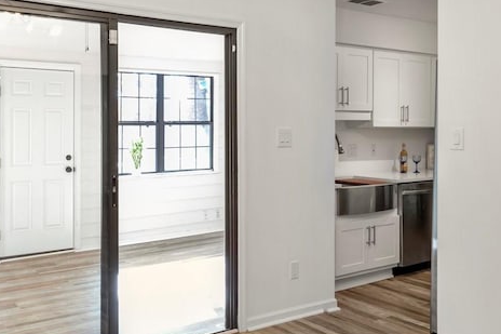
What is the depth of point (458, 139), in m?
3.036
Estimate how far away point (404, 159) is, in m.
5.703
